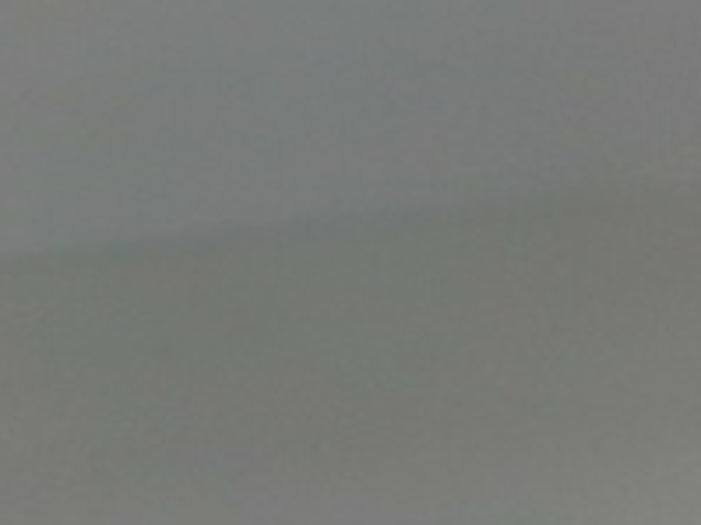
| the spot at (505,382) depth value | 21.0 inches |
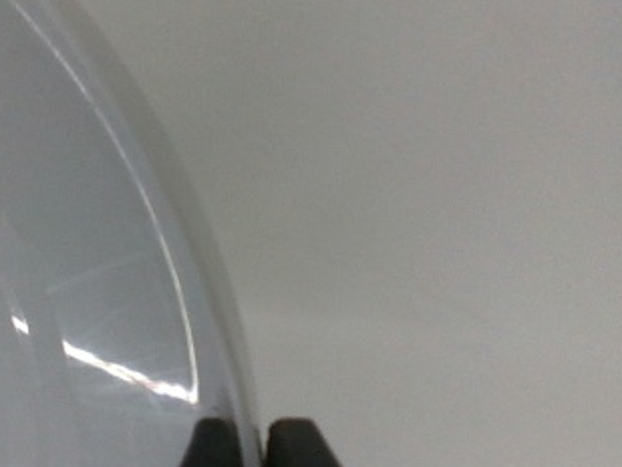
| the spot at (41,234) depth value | 4.8 inches |
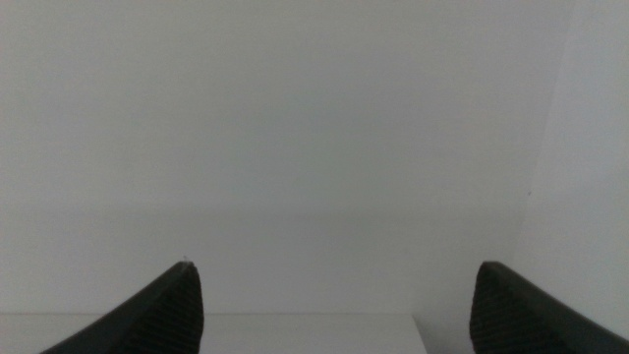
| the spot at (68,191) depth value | 23.5 inches |
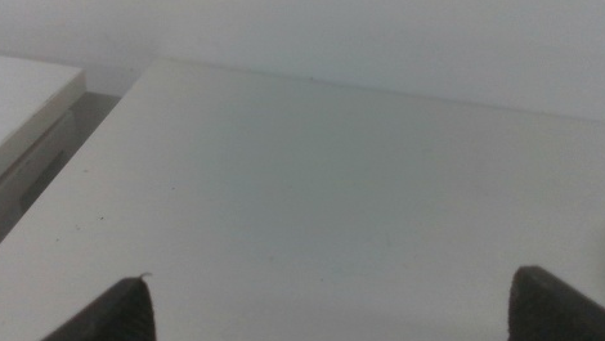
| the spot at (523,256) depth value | 16.0 inches |
